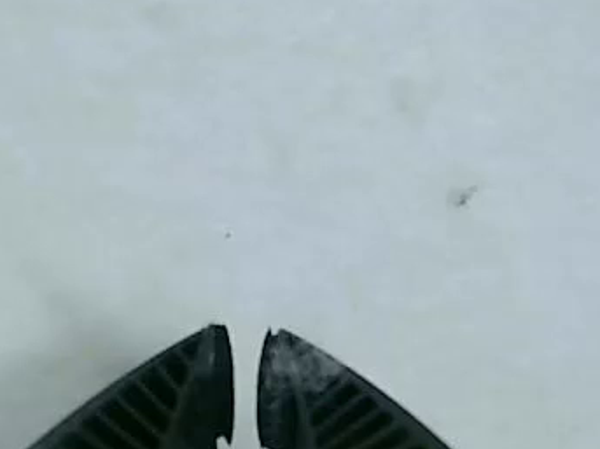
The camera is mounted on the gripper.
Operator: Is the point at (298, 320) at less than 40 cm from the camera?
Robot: yes
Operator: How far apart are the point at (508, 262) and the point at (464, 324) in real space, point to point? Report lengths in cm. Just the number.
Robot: 1.9
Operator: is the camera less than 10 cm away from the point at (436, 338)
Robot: no
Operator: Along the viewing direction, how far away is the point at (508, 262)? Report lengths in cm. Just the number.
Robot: 18.6
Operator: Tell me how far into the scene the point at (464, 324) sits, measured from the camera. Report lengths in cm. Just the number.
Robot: 18.0
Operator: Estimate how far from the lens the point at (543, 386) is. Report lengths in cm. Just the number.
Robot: 18.4
